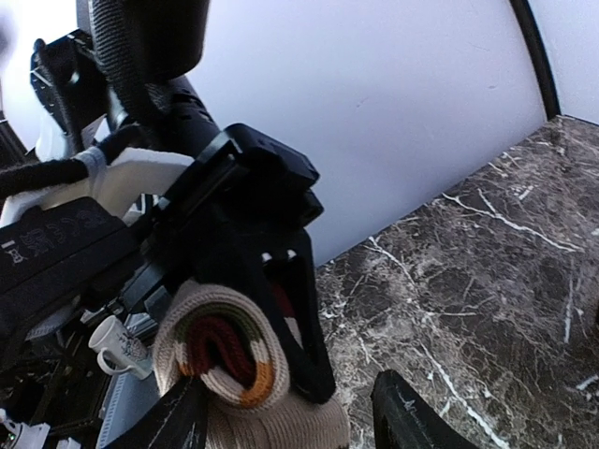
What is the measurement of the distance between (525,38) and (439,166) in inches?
14.04

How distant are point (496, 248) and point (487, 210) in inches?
3.45

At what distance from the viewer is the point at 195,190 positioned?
0.369ft

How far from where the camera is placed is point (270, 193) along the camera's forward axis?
0.401 ft

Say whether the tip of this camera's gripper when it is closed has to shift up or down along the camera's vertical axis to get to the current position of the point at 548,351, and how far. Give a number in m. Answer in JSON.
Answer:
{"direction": "down", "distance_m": 0.079}

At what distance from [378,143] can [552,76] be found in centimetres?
44.7

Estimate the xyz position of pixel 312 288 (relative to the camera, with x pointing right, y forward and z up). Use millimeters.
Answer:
(9, 140, -28)

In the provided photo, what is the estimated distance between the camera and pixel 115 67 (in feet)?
0.366

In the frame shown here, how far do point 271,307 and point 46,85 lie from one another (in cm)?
18.5

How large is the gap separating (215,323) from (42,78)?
185 mm

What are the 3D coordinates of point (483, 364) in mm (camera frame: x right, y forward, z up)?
(209, 282, -151)

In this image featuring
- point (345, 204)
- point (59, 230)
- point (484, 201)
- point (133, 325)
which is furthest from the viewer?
point (133, 325)

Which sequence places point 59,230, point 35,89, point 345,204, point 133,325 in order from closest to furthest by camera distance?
point 59,230 < point 35,89 < point 345,204 < point 133,325

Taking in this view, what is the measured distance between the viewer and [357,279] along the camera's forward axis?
0.515 metres

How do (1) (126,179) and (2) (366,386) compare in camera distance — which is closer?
(1) (126,179)

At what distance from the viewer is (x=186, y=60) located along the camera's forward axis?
0.423ft

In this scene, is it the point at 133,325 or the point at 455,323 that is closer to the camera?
the point at 455,323

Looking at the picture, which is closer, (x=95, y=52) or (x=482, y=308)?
(x=95, y=52)

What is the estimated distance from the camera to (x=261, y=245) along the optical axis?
11.7cm

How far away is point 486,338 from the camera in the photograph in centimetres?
30.3

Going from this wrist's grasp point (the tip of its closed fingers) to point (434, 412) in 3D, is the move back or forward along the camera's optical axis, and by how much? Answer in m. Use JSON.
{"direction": "back", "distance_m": 0.029}

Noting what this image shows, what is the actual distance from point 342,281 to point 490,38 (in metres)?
0.560

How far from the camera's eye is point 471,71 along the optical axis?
1.653 ft

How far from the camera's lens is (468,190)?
0.515m

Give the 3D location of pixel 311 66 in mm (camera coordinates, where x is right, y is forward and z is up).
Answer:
(35, 496, 267)

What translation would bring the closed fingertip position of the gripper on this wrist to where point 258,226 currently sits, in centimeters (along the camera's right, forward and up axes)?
(-1.2, 2.8, 5.1)

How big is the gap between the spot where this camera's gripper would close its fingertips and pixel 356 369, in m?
0.325
